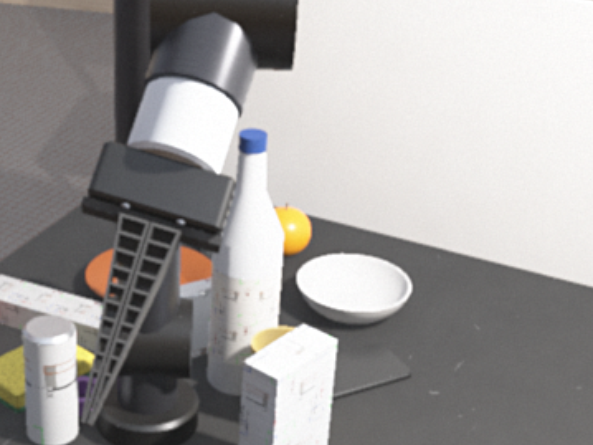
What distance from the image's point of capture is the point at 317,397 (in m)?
1.184

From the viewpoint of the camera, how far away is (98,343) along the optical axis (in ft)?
2.300

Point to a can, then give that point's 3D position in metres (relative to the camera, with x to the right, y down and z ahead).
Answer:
(50,381), at (-0.248, 0.160, 1.226)

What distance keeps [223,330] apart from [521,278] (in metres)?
0.497

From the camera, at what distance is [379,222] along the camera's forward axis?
5.931ft

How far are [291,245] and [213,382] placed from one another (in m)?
0.311

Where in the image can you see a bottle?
[245,268]

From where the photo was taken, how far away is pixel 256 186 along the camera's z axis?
1.284 meters

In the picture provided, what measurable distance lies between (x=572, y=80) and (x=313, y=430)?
65.7 cm

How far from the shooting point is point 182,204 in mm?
724

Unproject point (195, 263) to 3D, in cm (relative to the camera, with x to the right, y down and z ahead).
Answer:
(-13.2, 5.4, 160.5)

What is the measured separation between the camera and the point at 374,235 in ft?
5.720

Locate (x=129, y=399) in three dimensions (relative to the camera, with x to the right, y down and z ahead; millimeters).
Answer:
(-173, 184, 1268)

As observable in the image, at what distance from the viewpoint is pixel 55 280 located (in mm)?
1574

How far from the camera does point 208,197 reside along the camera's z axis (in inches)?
28.62

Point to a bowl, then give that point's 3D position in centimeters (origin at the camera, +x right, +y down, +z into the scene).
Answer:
(354, 288), at (7.4, 8.6, 159.3)
